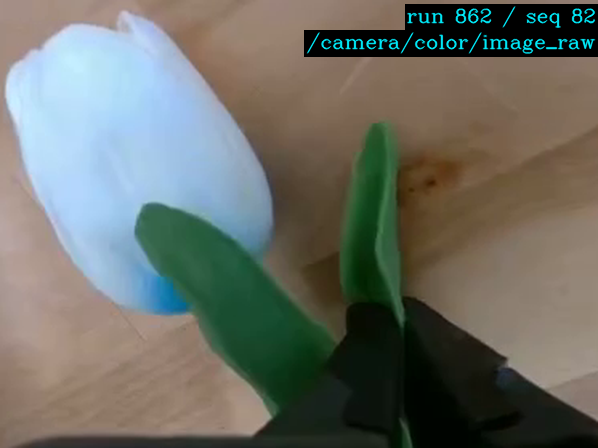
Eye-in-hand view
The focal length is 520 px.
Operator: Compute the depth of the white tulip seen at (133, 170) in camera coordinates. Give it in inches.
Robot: 3.4 in
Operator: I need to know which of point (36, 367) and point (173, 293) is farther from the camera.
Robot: point (36, 367)
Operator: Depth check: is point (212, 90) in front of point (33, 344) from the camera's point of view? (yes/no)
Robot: yes
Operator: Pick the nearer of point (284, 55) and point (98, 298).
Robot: point (284, 55)
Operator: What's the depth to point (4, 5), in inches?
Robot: 3.7 in
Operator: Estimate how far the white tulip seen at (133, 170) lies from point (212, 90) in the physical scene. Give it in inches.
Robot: 0.8 in
